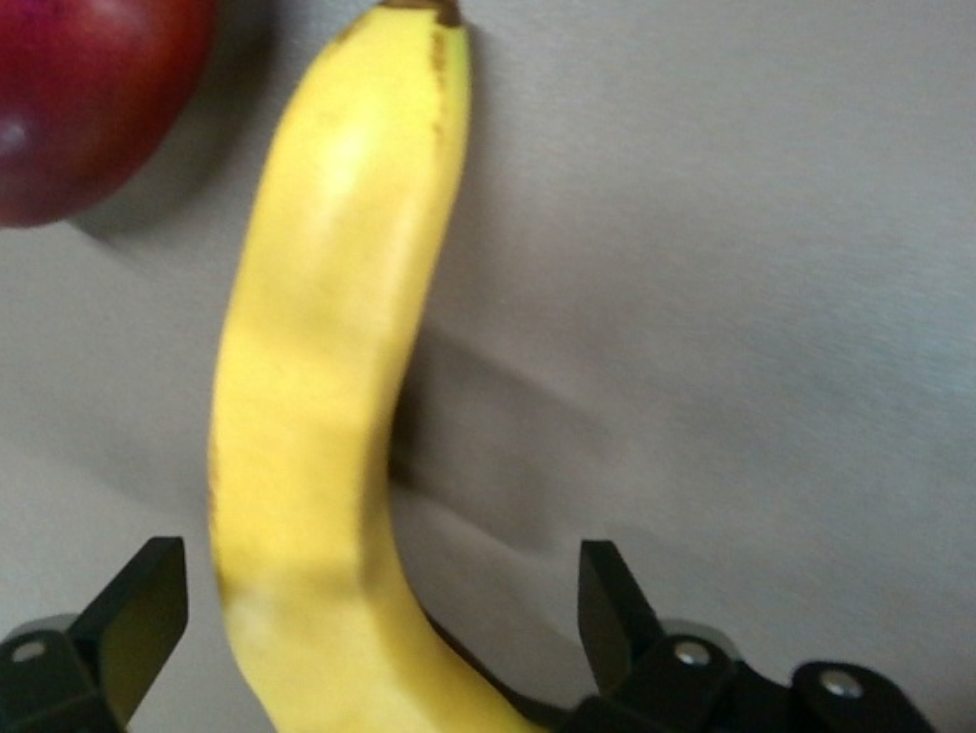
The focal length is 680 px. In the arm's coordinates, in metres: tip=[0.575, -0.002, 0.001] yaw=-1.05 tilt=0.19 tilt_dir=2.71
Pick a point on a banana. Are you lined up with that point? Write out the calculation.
Banana: at (340, 653)
Going straight down, the gripper lands at: (382, 577)
Offset right in the picture ≈ -0.003 m
Offset up in the picture ≈ -0.001 m
Picture right, in the arm's axes = (cos(yaw), sin(yaw)) = (cos(-1.05), sin(-1.05)) = (0.498, -0.867)
Picture up, in the arm's axes = (-sin(yaw), cos(yaw)) = (0.867, 0.498)
Move = offset right · picture right + offset up · picture up = -0.003 · (0.498, -0.867) + (-0.001) · (0.867, 0.498) = (-0.002, 0.002) m
New position = tip + move = (0.575, -0.002) + (-0.002, 0.002) = (0.573, 0.000) m
Distance to move = √((-0.002)² + 0.002²) = 0.003 m
Lined up (within 0.02 m)? 0.003 < 0.02, so yes
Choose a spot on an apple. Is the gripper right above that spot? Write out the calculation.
Apple: at (39, 28)
Going straight down, the gripper lands at: (382, 577)
Offset right in the picture ≈ -0.040 m
Offset up in the picture ≈ 0.119 m
Picture right, in the arm's axes = (cos(yaw), sin(yaw)) = (cos(-1.05), sin(-1.05)) = (0.498, -0.867)
Picture up, in the arm's axes = (-sin(yaw), cos(yaw)) = (0.867, 0.498)
Move = offset right · picture right + offset up · picture up = -0.040 · (0.498, -0.867) + 0.119 · (0.867, 0.498) = (0.083, 0.094) m
New position = tip + move = (0.575, -0.002) + (0.083, 0.094) = (0.658, 0.092) m
Distance to move = √(0.083² + 0.094²) = 0.125 m
Lined up (within 0.02 m)? 0.125 ≥ 0.02, so no
